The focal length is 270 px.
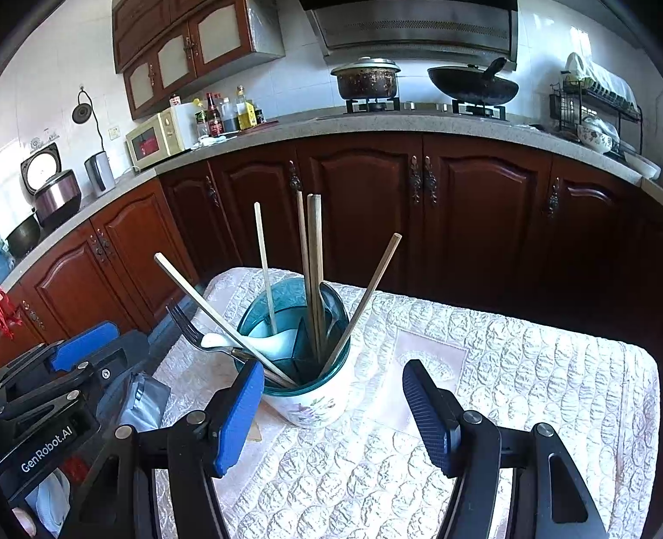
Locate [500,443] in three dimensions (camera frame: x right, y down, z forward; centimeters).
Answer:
(5.3, 5.1, 5.6)

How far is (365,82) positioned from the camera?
0.73m

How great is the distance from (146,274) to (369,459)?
4.224 feet

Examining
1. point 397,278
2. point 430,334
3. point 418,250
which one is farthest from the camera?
point 397,278

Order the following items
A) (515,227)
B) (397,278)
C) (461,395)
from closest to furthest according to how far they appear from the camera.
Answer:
(461,395) → (515,227) → (397,278)

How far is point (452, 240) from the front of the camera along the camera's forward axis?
2.597 feet

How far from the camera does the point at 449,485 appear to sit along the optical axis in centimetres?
19.0

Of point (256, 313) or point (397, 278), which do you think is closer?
point (256, 313)

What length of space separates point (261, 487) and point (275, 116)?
1.54m

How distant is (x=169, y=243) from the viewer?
1.19 m

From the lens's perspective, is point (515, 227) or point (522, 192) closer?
point (522, 192)

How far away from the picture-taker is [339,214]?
0.89 metres

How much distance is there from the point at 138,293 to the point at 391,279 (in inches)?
45.73

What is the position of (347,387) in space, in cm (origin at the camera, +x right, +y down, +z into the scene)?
(1.8, 12.8, 27.0)

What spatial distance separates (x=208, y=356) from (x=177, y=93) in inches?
62.17

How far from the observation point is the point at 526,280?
29.36 inches

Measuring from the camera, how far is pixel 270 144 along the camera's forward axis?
0.81 m

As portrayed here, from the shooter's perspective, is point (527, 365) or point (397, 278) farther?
point (397, 278)

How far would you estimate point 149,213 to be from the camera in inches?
41.18

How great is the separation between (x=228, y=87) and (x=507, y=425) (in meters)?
1.81

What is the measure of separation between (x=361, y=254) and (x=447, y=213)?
346mm

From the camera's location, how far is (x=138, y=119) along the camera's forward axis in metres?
1.24

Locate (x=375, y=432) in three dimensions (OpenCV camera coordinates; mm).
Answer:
(52, 186, 262)
